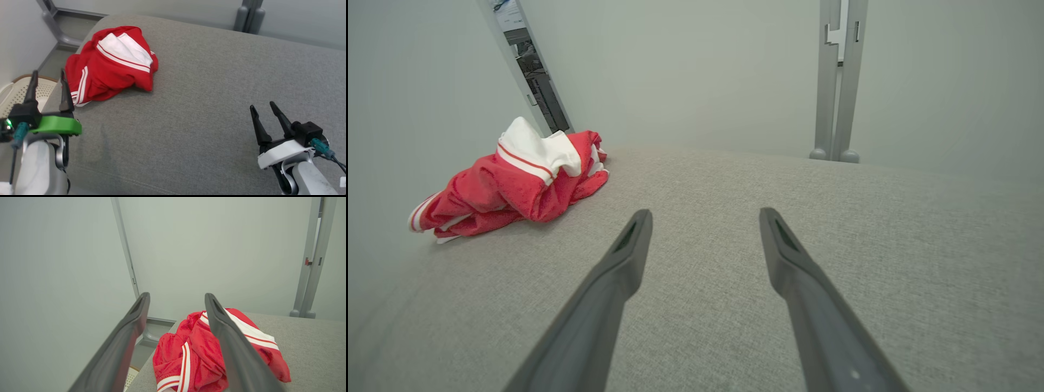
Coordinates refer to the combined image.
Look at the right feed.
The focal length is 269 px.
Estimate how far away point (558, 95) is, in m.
1.04
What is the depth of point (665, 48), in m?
0.70
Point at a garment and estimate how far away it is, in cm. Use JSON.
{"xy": [511, 180], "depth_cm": 29.5}
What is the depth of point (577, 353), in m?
0.06
